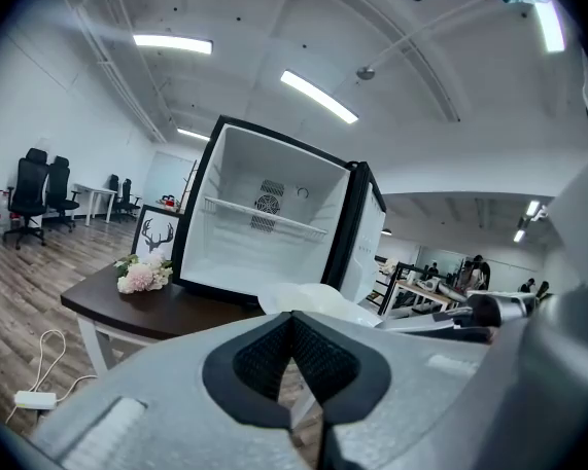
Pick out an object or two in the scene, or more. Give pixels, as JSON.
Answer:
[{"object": "plate", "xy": [314, 298]}]

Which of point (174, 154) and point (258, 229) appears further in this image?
point (174, 154)

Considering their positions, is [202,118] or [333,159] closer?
[333,159]

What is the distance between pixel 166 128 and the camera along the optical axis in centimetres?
337.0

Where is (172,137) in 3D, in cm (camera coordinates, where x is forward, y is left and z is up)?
(362.5, 376.0, 305.3)

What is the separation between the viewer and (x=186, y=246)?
0.340 meters

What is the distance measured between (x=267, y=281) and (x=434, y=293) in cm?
228.4

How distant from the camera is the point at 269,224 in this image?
1.976ft

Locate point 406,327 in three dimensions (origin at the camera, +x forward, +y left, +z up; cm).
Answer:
(11.0, -10.1, -8.3)

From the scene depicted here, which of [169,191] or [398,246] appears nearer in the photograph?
[169,191]

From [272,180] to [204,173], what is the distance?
11.50 inches

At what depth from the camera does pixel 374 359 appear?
5.0 centimetres

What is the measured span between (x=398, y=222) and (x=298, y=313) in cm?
583.7

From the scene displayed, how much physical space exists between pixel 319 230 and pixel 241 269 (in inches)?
12.15

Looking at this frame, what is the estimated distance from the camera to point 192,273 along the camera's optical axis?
368mm

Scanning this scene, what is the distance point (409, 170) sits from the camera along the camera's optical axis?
2.177 meters

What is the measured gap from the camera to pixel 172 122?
347.2 cm

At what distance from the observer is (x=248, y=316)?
365 millimetres
